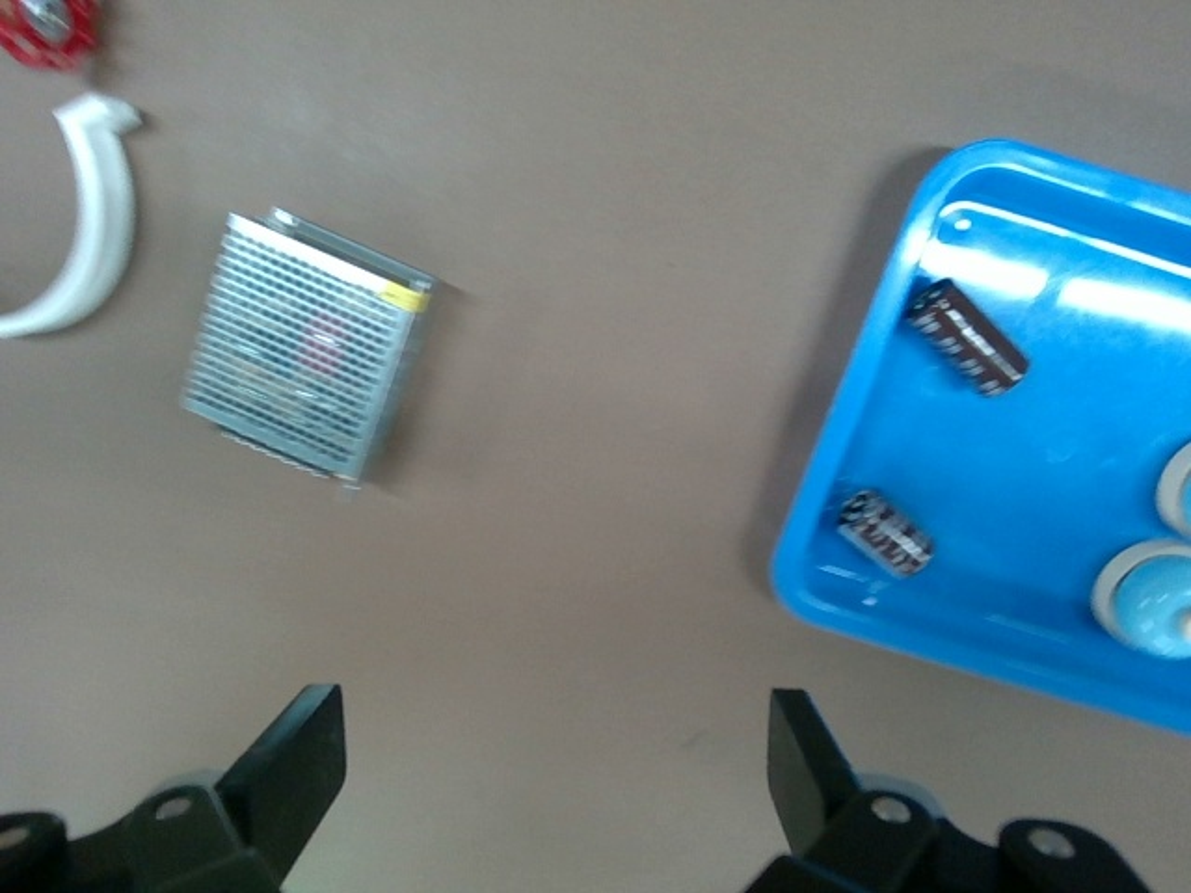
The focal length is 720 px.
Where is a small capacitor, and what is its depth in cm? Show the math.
Pixel: (944, 315)
Edges: (921, 292), (1013, 384)
Apparent size = sqrt((1013 - 921)^2 + (384 - 292)^2) = 130 px
Actual size ≈ 6.5 cm
Depth = focal length * actual size / apparent size = 720 * 6.5 / 130 = 36.0 cm
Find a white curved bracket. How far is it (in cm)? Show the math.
Pixel: (93, 121)
Edges: (53, 330), (114, 100)
Apparent size = sqrt((114 - 53)^2 + (330 - 100)^2) = 238 px
Actual size ≈ 13.2 cm
Depth = focal length * actual size / apparent size = 720 * 13.2 / 238 = 39.9 cm
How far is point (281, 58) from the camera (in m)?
0.373
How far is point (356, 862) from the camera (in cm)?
50.9
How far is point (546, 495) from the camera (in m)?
0.427
